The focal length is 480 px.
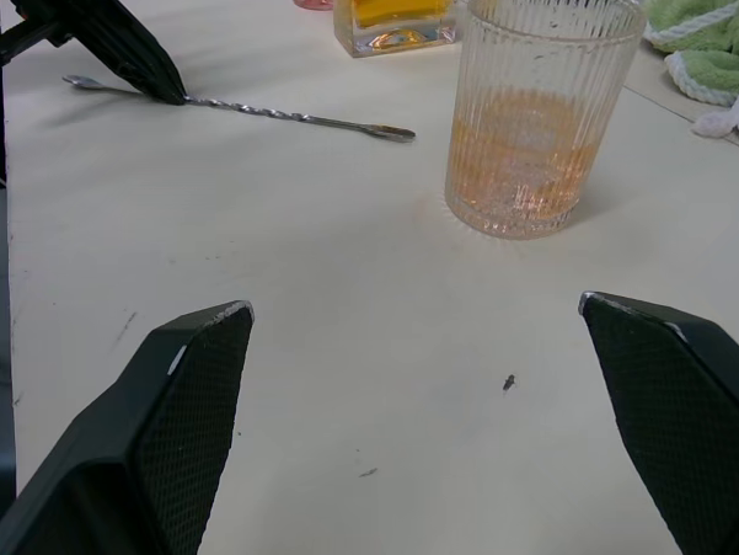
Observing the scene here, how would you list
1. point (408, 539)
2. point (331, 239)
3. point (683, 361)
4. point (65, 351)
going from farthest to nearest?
1. point (331, 239)
2. point (65, 351)
3. point (408, 539)
4. point (683, 361)

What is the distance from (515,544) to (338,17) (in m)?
0.382

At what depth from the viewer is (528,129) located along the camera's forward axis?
197 mm

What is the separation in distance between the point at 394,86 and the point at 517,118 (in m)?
0.170

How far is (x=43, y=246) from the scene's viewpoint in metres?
0.227

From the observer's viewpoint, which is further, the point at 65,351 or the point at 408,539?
the point at 65,351

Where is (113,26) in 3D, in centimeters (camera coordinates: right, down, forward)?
(-15.6, -15.3, 29.2)

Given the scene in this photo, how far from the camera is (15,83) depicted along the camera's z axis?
337 millimetres

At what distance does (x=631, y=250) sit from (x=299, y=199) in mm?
165

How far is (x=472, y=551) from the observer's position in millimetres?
138

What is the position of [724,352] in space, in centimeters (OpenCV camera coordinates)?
(5.1, 1.1, 6.9)

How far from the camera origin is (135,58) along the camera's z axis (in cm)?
30.3

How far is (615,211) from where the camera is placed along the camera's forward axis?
9.71 inches

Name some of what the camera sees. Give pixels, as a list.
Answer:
- glass [537,108]

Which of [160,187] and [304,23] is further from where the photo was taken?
[304,23]

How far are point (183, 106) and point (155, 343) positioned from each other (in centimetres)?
29.1

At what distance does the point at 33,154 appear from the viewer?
0.280m

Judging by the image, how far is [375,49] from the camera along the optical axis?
37.8cm
